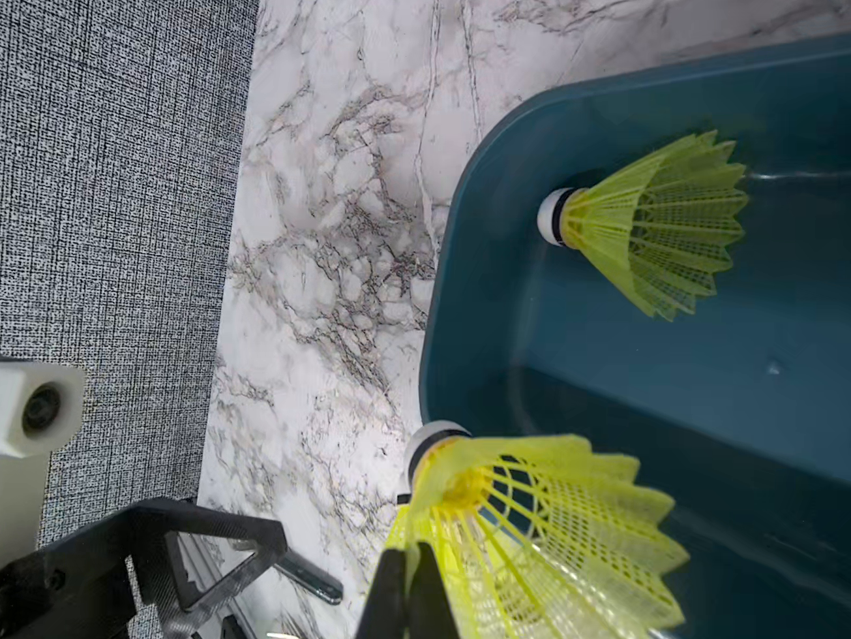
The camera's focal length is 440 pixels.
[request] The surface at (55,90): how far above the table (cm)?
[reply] approx. 18.8 cm
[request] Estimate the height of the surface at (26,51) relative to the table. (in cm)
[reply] approx. 21.6 cm
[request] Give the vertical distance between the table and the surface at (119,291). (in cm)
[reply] approx. 10.7 cm
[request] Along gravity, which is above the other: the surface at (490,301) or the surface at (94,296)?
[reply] the surface at (94,296)
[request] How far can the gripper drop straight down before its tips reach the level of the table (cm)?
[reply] approx. 15.2 cm
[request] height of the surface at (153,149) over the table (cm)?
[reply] approx. 8.6 cm
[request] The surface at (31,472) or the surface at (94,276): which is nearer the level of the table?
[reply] the surface at (94,276)
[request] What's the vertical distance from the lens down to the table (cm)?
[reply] approx. 22.0 cm
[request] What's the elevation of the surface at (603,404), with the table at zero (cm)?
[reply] approx. 0.0 cm
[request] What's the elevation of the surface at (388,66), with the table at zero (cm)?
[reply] approx. 0.0 cm
